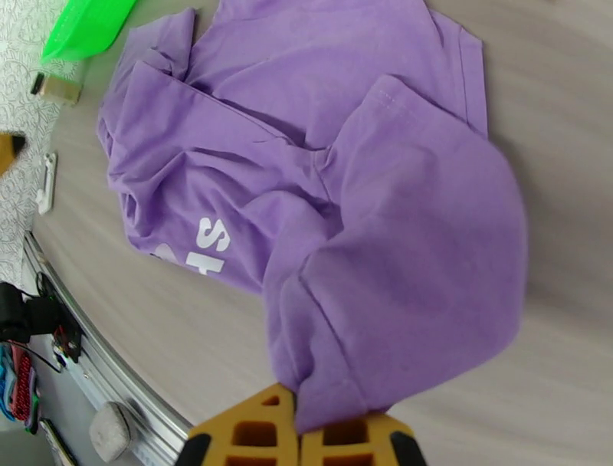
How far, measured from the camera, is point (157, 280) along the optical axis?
281mm

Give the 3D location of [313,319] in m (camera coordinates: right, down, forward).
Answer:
(0.002, 0.020, 0.079)

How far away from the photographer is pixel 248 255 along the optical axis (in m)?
0.222

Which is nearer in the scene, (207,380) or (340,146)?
(340,146)

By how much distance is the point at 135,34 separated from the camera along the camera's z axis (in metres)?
0.347

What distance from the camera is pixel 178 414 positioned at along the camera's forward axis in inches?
10.56

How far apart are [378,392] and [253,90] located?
23.8cm

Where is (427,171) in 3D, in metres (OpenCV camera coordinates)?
(0.060, -0.032, 0.146)

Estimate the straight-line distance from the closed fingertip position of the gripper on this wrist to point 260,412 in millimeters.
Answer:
24

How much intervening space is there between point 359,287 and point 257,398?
4.1 cm

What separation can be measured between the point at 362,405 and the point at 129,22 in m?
0.585

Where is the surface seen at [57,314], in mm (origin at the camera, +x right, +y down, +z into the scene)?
(-399, 125, 387)

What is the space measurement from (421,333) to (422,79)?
0.560 ft

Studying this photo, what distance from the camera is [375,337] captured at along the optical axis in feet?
0.249

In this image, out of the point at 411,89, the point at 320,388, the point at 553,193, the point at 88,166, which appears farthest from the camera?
the point at 88,166

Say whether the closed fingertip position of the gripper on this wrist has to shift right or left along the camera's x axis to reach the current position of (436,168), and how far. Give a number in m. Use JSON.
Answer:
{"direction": "right", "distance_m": 0.062}

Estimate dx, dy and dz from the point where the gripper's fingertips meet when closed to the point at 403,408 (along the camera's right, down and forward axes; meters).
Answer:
(0.062, 0.062, 0.090)

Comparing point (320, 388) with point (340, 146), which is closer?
point (320, 388)

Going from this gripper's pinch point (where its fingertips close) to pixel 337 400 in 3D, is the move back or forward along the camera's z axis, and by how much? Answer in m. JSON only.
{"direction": "back", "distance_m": 0.022}

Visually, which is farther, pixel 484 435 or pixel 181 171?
pixel 181 171

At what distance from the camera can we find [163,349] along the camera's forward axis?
0.276 m

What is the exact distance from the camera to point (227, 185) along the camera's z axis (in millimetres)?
233

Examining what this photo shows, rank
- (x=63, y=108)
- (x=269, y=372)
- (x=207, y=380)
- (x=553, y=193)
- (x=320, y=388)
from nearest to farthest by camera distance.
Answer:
(x=320, y=388) → (x=553, y=193) → (x=269, y=372) → (x=207, y=380) → (x=63, y=108)

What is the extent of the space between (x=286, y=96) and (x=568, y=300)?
24.2 centimetres

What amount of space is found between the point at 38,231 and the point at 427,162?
0.690 meters

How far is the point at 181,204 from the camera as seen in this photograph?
0.252 m

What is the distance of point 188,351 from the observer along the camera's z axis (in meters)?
0.260
